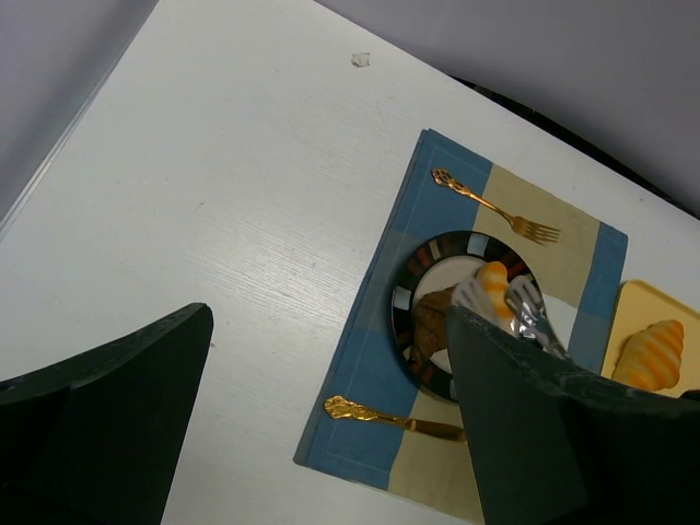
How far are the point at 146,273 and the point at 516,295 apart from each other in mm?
471

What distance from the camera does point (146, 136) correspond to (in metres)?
0.52

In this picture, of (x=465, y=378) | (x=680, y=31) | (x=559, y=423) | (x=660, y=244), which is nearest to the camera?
(x=559, y=423)

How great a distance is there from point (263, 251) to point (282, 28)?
1.036ft

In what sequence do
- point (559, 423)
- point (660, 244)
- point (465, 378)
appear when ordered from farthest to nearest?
point (660, 244), point (465, 378), point (559, 423)

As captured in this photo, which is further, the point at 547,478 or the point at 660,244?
the point at 660,244

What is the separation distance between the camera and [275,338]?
1.674 ft

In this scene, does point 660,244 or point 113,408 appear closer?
point 113,408

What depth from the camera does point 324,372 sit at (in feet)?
1.70

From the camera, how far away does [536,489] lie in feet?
0.26

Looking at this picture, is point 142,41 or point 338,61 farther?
point 338,61

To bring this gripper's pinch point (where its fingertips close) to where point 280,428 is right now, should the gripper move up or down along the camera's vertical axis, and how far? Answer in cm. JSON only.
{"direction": "down", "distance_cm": 16.9}

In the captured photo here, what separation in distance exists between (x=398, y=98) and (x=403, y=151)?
0.08 m

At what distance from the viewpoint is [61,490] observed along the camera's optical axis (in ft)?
0.24

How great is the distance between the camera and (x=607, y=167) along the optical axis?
2.249 feet

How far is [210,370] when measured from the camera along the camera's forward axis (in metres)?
0.49

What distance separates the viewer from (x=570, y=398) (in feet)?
0.23

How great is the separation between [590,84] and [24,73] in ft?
2.29

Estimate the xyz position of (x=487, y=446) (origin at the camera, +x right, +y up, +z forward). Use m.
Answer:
(0.037, -0.045, 0.107)

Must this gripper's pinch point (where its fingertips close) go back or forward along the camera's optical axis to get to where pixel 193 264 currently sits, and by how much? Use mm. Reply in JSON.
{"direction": "forward", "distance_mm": 354}

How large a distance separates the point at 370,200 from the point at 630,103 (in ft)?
1.31

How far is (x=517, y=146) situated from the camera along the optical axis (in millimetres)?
649

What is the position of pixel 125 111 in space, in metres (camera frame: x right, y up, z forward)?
(-0.263, 0.189, 0.517)

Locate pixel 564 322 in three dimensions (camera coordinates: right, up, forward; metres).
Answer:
(0.319, -0.079, 0.609)

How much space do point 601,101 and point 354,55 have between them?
1.188 ft

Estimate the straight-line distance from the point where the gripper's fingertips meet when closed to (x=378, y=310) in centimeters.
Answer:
40.1

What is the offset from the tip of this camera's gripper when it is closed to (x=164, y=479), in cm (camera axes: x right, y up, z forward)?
(-4.3, -4.1, -3.4)
